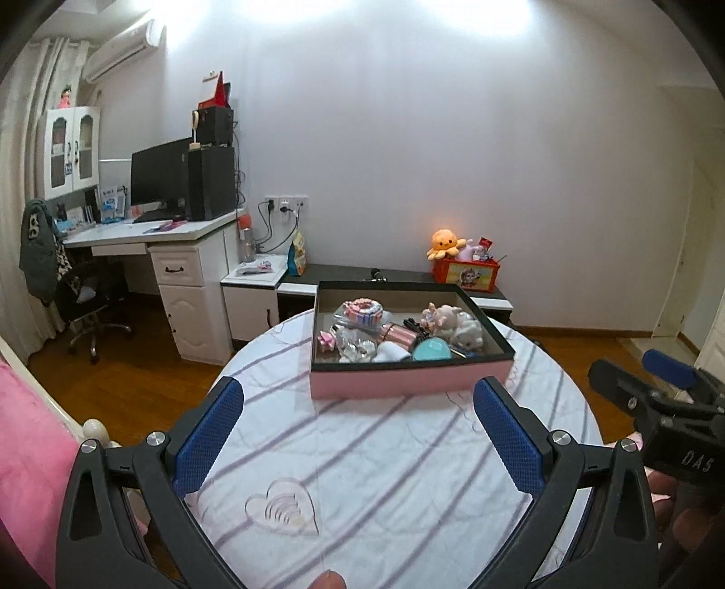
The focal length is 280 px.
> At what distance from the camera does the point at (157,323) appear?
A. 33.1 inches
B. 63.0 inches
B
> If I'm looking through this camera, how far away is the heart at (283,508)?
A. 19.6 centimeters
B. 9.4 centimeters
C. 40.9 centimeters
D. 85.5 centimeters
A
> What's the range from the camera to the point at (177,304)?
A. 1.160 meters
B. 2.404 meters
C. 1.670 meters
A
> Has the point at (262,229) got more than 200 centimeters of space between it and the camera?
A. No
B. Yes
A
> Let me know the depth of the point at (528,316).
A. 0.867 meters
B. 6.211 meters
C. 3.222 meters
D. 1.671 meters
D
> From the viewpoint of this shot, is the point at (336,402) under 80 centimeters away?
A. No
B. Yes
B
